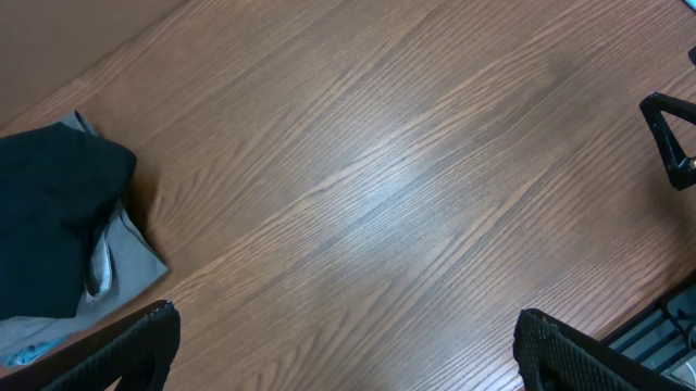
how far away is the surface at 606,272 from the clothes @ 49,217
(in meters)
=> 0.656
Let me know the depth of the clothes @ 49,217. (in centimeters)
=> 37.2
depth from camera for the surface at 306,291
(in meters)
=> 0.473
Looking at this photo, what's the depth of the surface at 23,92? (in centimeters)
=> 52.7
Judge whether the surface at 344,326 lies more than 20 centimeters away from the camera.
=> yep
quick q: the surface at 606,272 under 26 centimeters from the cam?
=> nope
